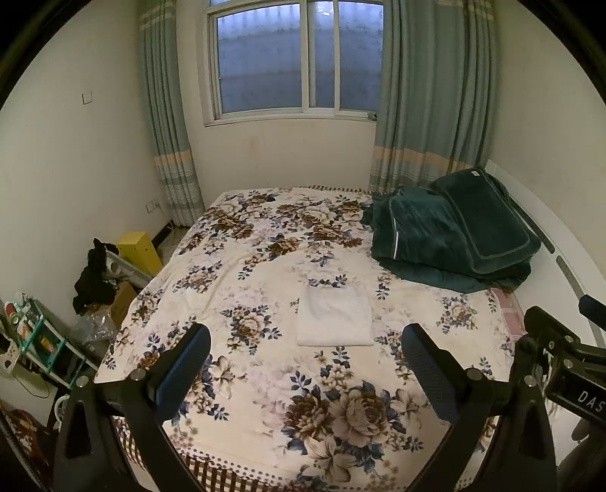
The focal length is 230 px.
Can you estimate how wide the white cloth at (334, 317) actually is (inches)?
Approximately 10.5 in
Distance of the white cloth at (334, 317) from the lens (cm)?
Approximately 79.0 cm
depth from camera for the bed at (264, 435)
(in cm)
Approximately 49.1 cm
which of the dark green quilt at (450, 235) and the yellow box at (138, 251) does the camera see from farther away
The yellow box
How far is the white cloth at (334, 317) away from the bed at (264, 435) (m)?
Approximately 0.459 m
